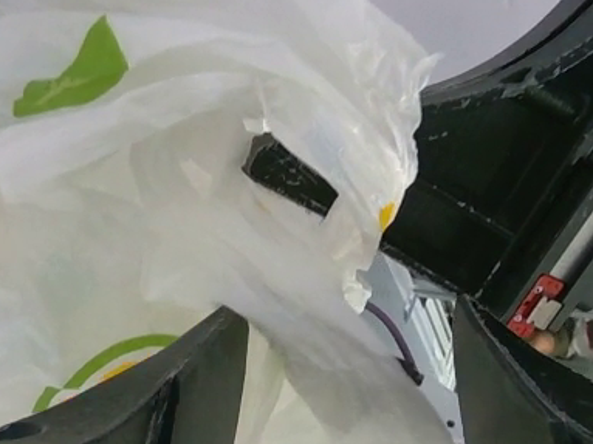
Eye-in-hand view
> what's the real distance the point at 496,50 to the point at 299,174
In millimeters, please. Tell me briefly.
Measured in 3D, the distance from the point at 496,50 to the point at 299,174 is 427 mm.
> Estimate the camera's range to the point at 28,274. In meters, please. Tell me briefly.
The distance from the camera to the point at 28,274 is 0.168 m.
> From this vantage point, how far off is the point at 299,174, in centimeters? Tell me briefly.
The point at 299,174 has a depth from the camera of 16.4 cm.
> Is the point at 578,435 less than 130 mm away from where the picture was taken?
Yep
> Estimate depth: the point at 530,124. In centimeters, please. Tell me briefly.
From the viewpoint of this photo, the point at 530,124 is 16.5 cm away.
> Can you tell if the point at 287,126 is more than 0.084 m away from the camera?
Yep
